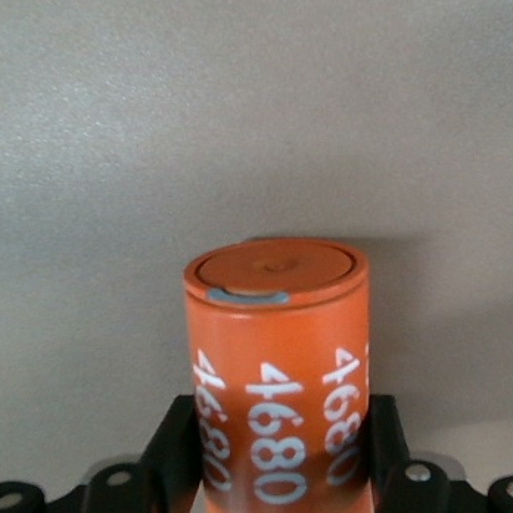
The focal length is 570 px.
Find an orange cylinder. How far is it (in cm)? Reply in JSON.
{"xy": [276, 307], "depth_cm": 11.7}
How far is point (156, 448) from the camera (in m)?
0.129
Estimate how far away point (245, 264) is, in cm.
13.6
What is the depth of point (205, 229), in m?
0.162
